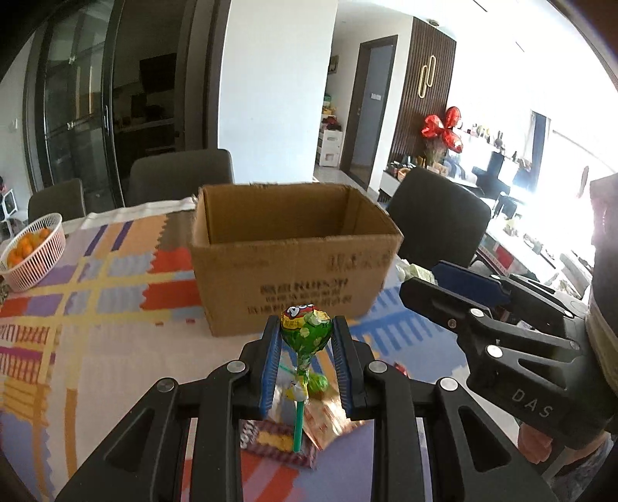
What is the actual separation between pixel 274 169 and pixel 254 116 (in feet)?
1.187

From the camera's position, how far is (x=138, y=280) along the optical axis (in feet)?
1.119

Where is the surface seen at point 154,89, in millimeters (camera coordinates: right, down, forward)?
(-2129, -2436, 2132)

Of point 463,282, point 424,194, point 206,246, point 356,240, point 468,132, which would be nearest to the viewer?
point 463,282

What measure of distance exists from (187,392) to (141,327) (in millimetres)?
289

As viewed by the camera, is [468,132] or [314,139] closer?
[314,139]

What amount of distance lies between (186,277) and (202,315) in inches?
3.58

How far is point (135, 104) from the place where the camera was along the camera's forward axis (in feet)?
7.115

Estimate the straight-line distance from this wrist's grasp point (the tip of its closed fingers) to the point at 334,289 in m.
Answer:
0.155

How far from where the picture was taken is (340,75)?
9.575 feet

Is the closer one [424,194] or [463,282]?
[463,282]

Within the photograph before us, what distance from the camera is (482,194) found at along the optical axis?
2652 millimetres

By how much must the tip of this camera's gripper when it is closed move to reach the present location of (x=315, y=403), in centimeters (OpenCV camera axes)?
(1.0, 10.4, 7.4)

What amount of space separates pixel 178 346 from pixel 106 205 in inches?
64.48

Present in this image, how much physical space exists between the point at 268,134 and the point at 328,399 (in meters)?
1.349

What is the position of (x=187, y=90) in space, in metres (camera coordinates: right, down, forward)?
(-0.726, -1.054, 1.033)

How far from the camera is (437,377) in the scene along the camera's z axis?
0.270 m

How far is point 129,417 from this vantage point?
4.8 centimetres

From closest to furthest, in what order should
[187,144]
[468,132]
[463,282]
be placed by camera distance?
[463,282], [187,144], [468,132]

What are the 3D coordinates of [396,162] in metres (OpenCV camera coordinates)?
(0.956, -1.063, 2.240)

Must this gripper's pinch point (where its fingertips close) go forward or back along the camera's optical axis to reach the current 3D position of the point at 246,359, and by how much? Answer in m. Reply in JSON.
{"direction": "back", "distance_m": 0.042}

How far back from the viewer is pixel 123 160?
92.61 inches

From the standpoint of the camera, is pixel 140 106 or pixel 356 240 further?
pixel 140 106

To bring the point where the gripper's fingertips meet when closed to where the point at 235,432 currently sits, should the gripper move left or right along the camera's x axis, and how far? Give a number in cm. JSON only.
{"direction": "left", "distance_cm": 2.1}

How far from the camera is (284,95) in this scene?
3.564 feet

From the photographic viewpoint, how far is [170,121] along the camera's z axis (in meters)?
2.329

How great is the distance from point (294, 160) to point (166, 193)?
0.910 m
